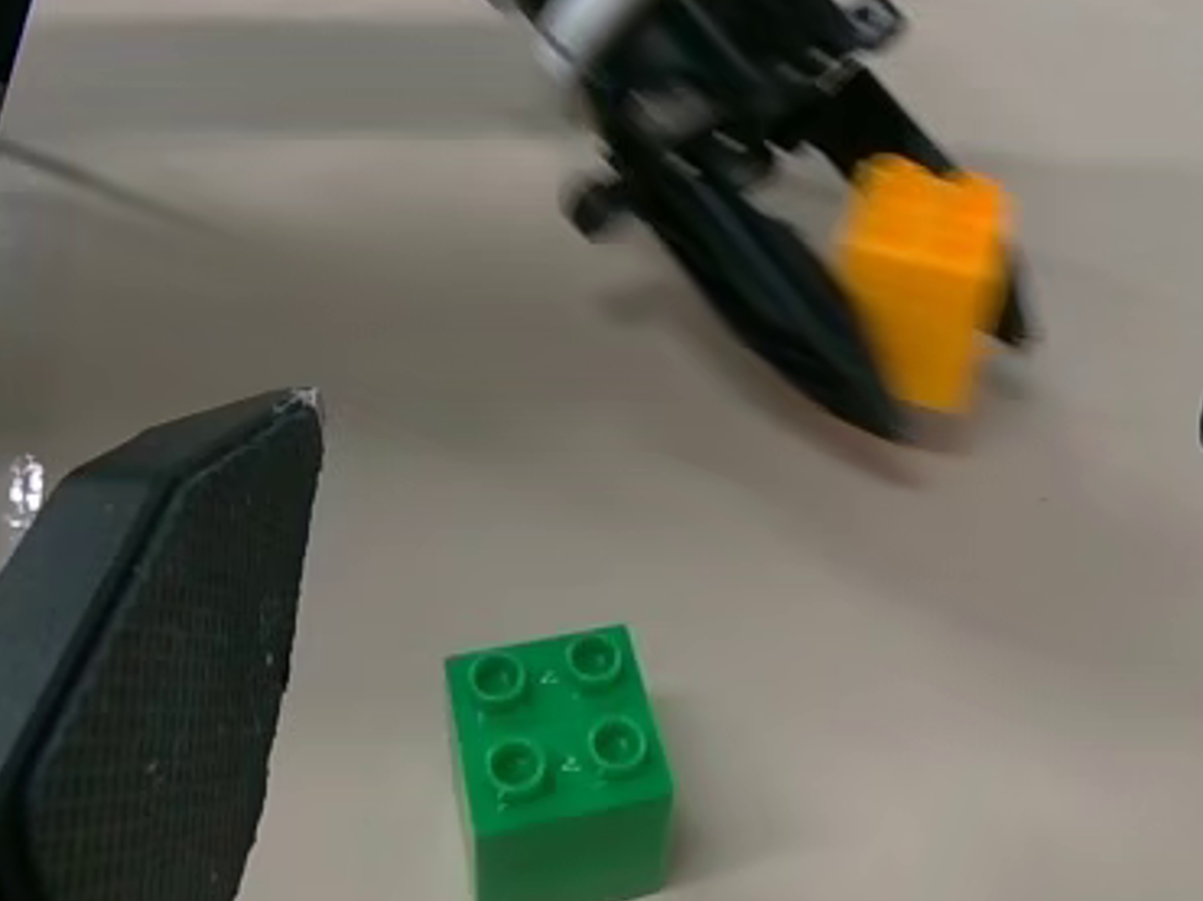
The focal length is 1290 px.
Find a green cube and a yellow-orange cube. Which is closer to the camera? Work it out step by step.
Green cube: pixel (554, 736), depth ≈ 19.7 cm
Yellow-orange cube: pixel (925, 239), depth ≈ 26.8 cm
Comparison: 19.7 < 26.8
Closer to the camera: green cube
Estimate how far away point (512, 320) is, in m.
0.31
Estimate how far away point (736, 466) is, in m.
0.28
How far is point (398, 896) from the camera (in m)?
0.21
